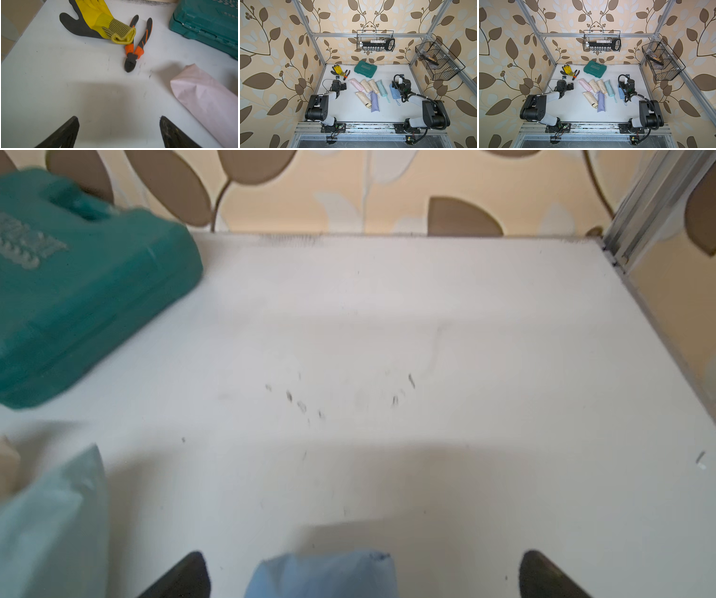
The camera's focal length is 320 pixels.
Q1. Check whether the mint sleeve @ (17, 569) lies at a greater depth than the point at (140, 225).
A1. nope

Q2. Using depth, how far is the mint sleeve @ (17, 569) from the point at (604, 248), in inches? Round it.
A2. ~21 inches

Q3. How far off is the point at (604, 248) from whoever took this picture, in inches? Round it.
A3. ~15 inches

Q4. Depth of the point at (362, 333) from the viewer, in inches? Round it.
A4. ~11 inches

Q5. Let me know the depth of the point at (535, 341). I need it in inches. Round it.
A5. ~11 inches

